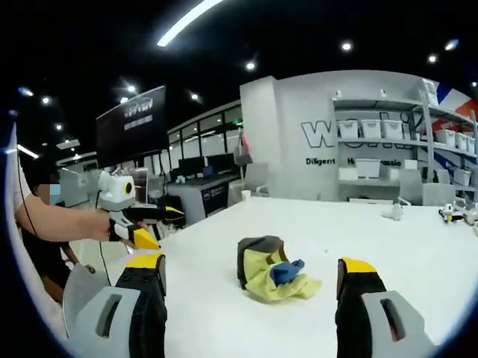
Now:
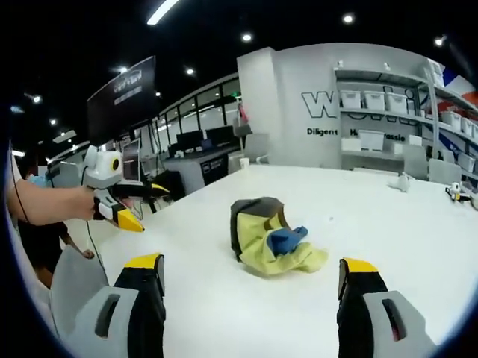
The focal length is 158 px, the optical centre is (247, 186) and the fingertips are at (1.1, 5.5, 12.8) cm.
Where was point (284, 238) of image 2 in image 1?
[284, 271]
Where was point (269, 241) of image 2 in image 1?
[272, 273]
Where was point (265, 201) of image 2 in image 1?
[268, 239]
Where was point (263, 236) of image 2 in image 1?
[266, 269]
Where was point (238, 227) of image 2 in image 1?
[245, 261]
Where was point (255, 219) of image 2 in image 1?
[259, 255]
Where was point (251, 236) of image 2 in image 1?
[255, 268]
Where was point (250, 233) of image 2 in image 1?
[255, 266]
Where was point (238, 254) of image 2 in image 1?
[244, 284]
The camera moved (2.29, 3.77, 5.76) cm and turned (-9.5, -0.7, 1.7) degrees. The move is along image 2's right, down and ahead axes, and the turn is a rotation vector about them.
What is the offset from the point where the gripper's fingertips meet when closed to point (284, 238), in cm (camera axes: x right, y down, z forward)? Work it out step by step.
Same point in image 1: (284, 271)
Lens distortion: too large to triangulate
Depth ≈ 29.4 cm
Right of the camera ≈ 7.1 cm
Down from the camera ≈ 10.1 cm
Offset = (right, down, depth) - fingertips = (7.1, 10.1, 29.4) - (1.1, 5.5, 12.8) = (6.0, 4.6, 16.6) cm
Between the fingers? no
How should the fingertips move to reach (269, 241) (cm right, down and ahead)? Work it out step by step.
Same point in image 1: (272, 273)
Lens distortion: too large to triangulate
Depth ≈ 29.8 cm
Right of the camera ≈ 4.4 cm
Down from the camera ≈ 10.8 cm
Offset = (right, down, depth) - fingertips = (4.4, 10.8, 29.8) - (1.1, 5.5, 12.8) = (3.3, 5.3, 17.0) cm
Between the fingers? no
